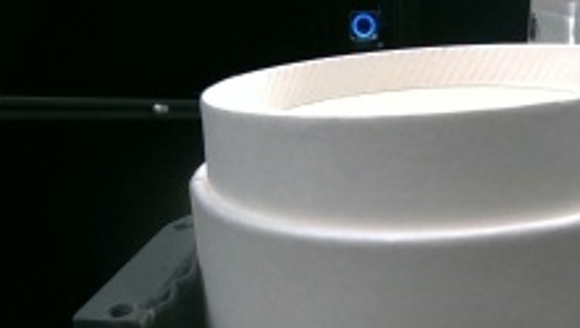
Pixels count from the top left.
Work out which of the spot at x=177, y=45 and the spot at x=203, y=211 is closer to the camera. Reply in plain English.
Of the spot at x=177, y=45 and the spot at x=203, y=211, the camera is closer to the spot at x=203, y=211.

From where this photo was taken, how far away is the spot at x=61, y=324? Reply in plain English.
The spot at x=61, y=324 appears at a camera distance of 117.9 centimeters.

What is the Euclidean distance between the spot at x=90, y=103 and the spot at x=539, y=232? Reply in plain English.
In the real scene, the spot at x=90, y=103 and the spot at x=539, y=232 are separated by 115.5 centimeters, point to point.

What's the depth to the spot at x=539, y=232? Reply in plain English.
The z-distance from the camera to the spot at x=539, y=232 is 5.2 centimeters.

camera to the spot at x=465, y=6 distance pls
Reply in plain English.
The range from the camera to the spot at x=465, y=6 is 139.3 centimeters.

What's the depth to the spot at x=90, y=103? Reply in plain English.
The range from the camera to the spot at x=90, y=103 is 113.7 centimeters.

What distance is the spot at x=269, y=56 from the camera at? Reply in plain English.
Along the camera's viewing axis, the spot at x=269, y=56 is 137.6 centimeters out.

